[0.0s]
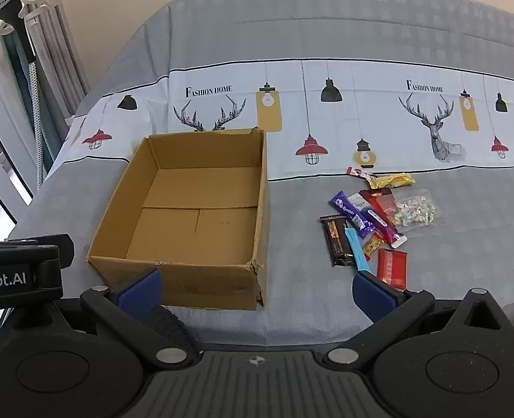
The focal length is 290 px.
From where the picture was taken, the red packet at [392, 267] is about 48.2 centimeters away.
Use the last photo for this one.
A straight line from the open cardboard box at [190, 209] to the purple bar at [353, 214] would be 33.6 centimeters long.
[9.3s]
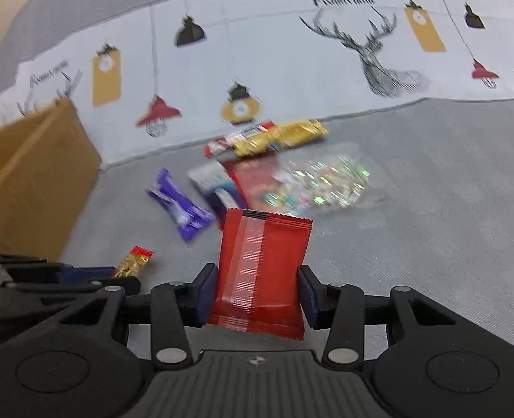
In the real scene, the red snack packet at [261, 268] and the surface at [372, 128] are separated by 30.1 centimeters, point to point.
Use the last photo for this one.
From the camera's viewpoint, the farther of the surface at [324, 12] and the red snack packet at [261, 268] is the surface at [324, 12].
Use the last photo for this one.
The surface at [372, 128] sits 35.5 centimeters from the camera.
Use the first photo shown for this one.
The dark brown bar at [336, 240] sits 54.4 centimeters from the camera.
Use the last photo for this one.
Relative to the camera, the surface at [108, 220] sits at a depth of 33.0 centimeters.
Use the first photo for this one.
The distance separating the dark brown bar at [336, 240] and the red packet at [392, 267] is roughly 12.0 centimeters.
